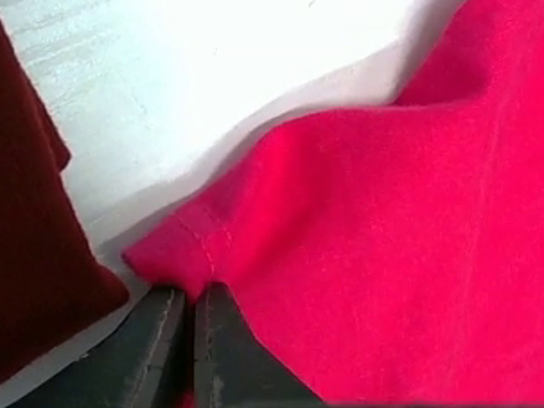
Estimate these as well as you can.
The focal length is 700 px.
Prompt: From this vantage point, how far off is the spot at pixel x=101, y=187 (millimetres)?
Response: Roughly 138 millimeters

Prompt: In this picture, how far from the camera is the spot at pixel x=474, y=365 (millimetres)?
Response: Roughly 186 millimeters

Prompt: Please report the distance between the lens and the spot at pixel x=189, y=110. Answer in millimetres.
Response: Roughly 145 millimeters

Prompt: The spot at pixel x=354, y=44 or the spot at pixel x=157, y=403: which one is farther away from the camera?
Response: The spot at pixel x=354, y=44

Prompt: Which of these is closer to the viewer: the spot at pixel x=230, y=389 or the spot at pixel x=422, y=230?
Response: The spot at pixel x=230, y=389

